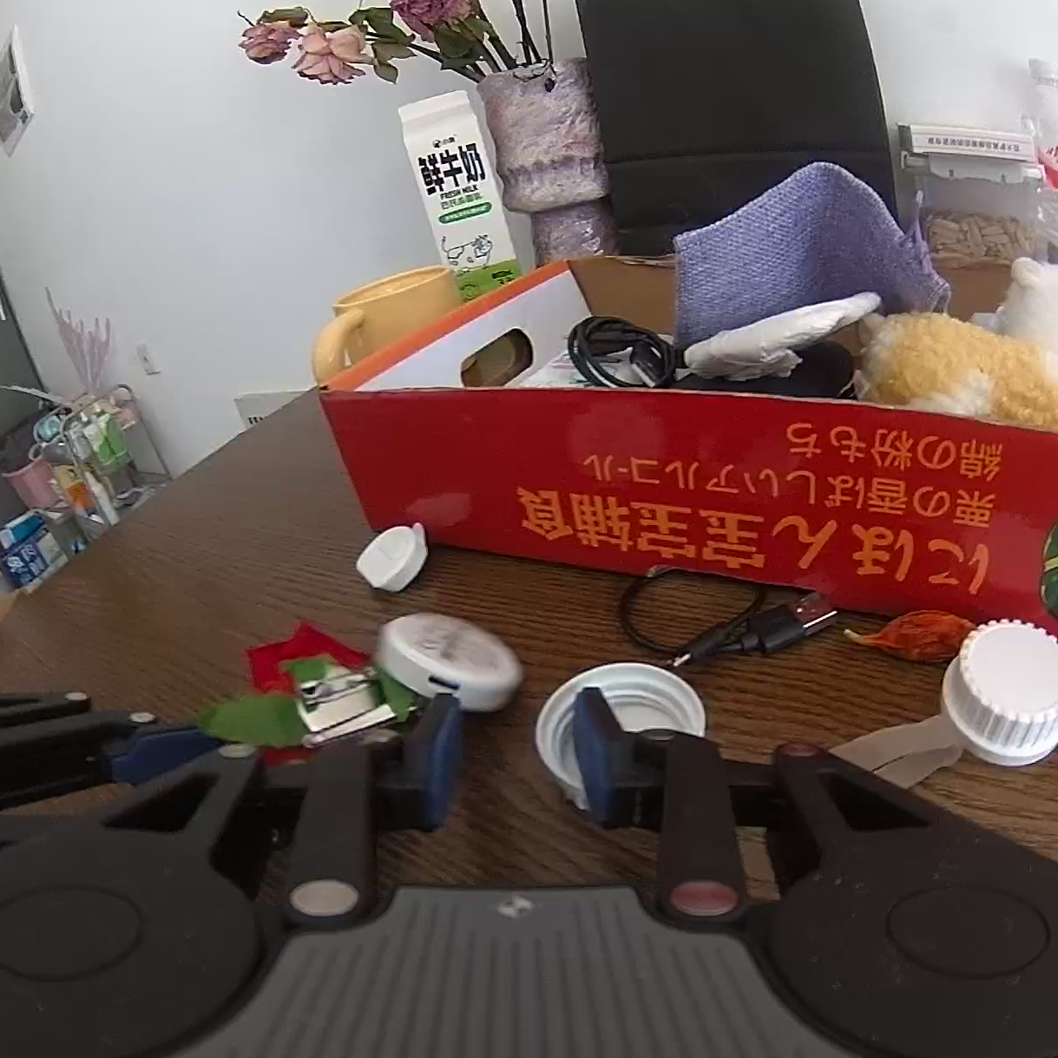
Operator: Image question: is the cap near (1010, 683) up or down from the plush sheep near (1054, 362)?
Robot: down
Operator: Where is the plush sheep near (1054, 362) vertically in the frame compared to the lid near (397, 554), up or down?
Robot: up
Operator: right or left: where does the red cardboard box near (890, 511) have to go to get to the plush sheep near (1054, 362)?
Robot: right
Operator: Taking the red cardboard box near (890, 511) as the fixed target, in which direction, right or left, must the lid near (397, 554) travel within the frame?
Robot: right
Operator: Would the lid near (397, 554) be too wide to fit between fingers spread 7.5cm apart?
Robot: no
